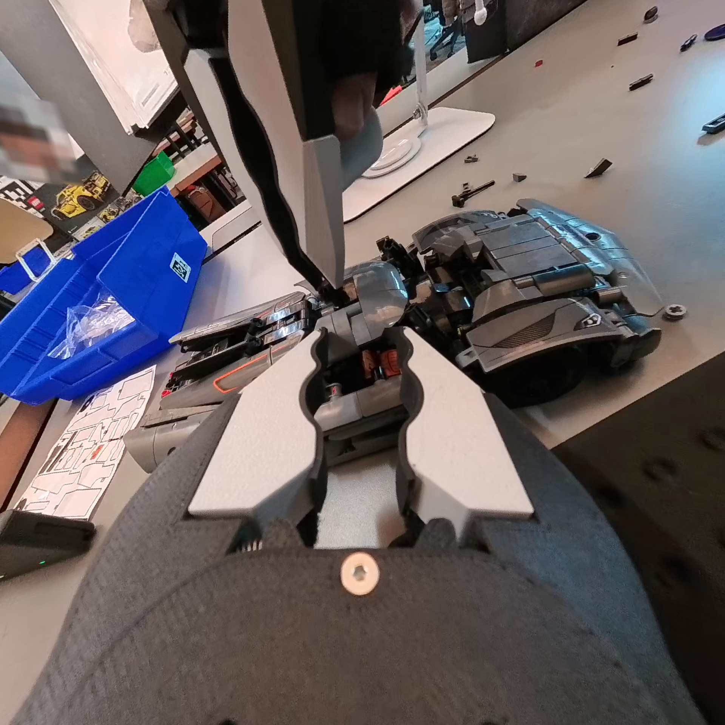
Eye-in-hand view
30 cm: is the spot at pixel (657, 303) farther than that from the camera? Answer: no
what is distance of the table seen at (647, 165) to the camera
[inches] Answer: 8.7 in
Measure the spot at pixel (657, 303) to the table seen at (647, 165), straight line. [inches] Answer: 6.7 in
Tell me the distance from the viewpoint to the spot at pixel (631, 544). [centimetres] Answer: 10.2 cm
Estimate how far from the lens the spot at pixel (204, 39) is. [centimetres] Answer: 11.6 cm
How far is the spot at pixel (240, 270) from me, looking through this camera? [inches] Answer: 16.7 in
